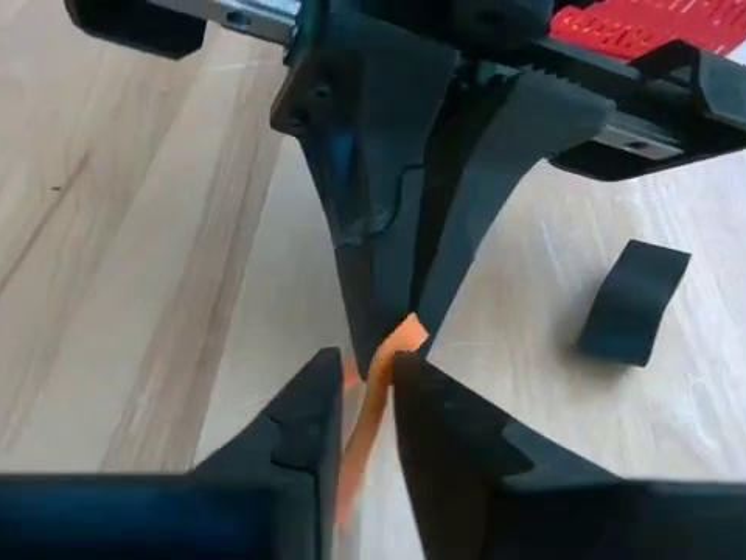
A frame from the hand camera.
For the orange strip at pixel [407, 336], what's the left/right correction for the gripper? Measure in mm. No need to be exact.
Right 8 millimeters

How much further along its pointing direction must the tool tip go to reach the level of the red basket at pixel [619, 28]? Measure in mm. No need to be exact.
221 millimeters

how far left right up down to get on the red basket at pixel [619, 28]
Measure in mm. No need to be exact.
Right 158 millimeters / up 92 millimeters

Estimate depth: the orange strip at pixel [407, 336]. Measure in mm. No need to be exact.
110 millimeters

